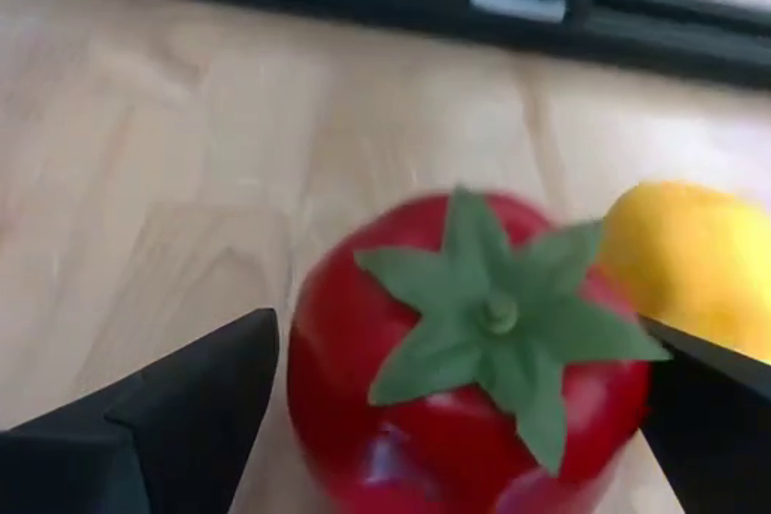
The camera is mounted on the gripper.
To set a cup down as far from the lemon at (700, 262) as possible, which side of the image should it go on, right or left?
left
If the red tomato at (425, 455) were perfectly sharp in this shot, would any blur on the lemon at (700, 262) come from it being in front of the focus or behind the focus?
behind the focus
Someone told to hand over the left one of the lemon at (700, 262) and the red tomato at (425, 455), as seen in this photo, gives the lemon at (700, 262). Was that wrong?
yes
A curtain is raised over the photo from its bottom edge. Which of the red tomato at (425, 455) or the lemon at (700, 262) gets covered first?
the red tomato
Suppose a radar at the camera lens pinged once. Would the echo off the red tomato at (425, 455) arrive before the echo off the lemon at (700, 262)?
yes
